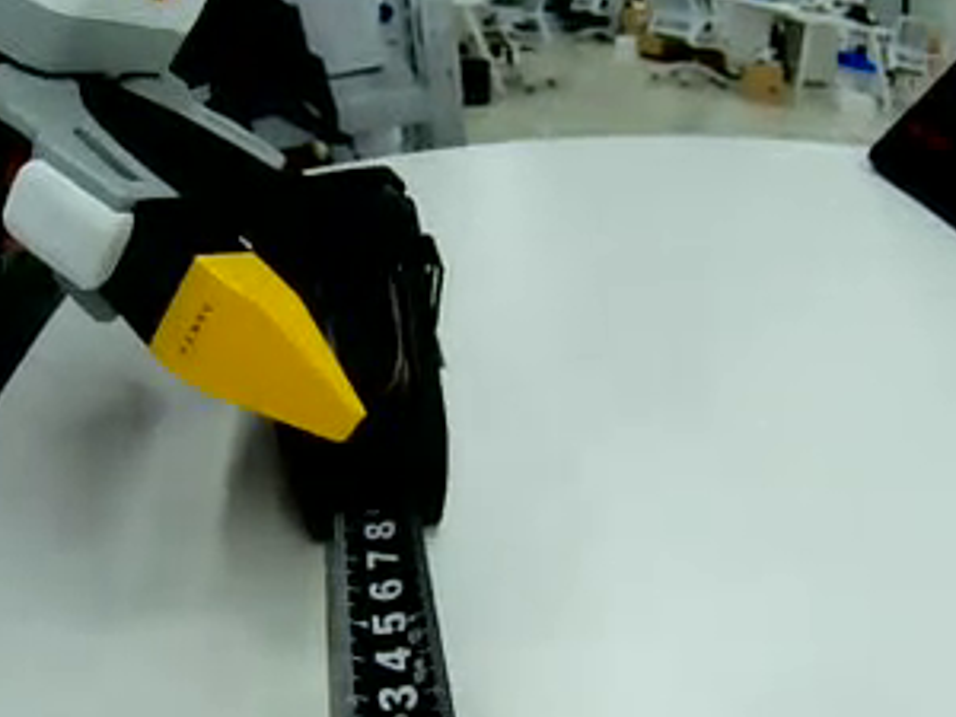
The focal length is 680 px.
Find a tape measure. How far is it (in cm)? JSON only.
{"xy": [393, 705], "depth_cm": 12.2}
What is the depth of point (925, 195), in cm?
35.0
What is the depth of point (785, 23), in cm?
348.7
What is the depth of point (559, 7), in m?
4.51
